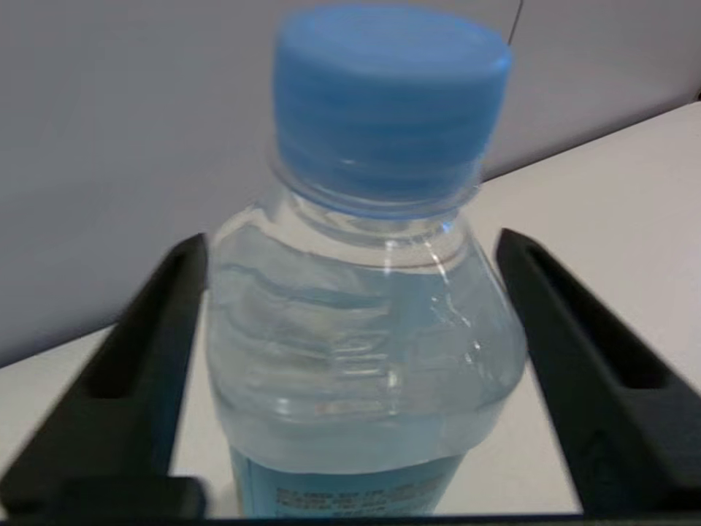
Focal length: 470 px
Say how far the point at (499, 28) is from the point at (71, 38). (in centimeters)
24.1 cm
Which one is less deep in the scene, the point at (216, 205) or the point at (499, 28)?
the point at (216, 205)
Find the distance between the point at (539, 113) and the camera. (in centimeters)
38.6 cm
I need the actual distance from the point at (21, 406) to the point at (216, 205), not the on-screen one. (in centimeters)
12.9 cm
